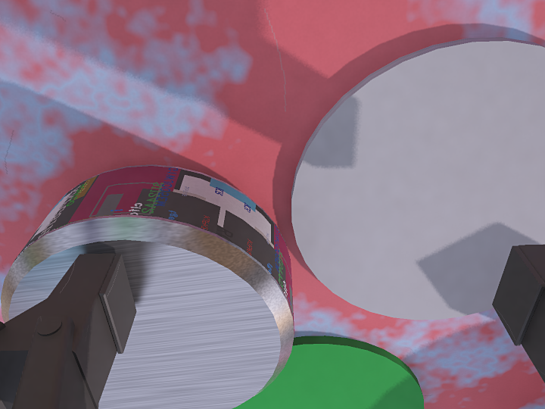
The 3D distance between the can at pixel (178, 282) and the coaster at pixel (427, 179) comes to 0.078 metres.
Of the point at (446, 205) and the point at (387, 70), the shallower in depth is the point at (387, 70).
As the crow flies, the point at (452, 227) to the point at (387, 70) is 0.058 metres.
Between the point at (264, 407) and the point at (171, 134), the greater distance from the camera belongs to the point at (264, 407).
From the lens, the coaster at pixel (427, 179) is about 0.136 metres away.
In camera coordinates, the can at pixel (178, 282) has a depth of 0.117 metres.
